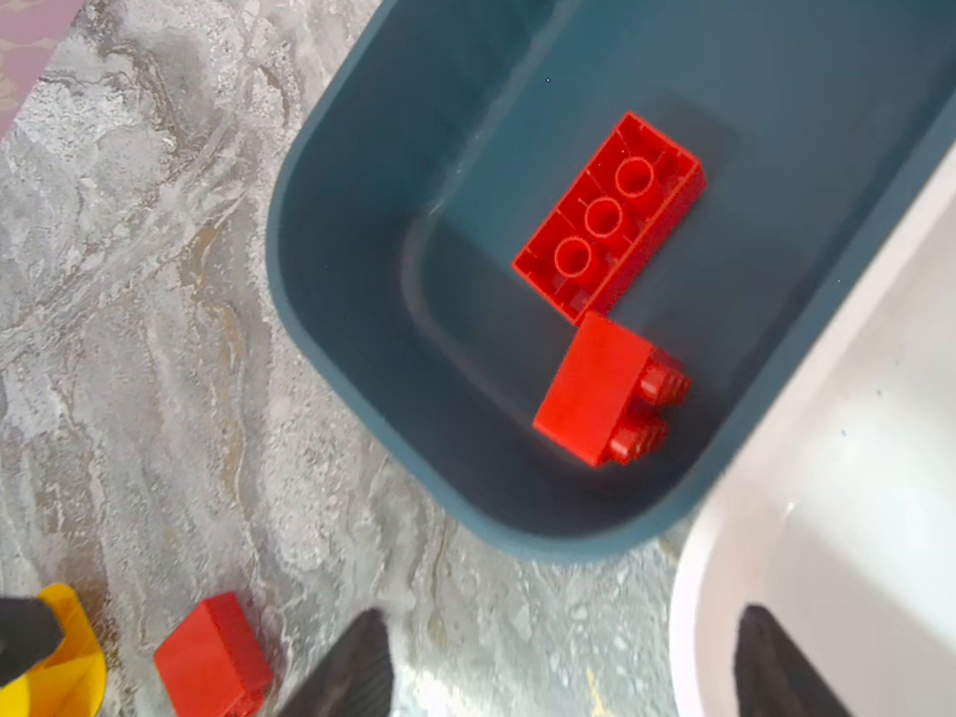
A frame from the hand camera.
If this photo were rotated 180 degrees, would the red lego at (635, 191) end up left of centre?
Yes
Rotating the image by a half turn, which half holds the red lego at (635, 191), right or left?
Left
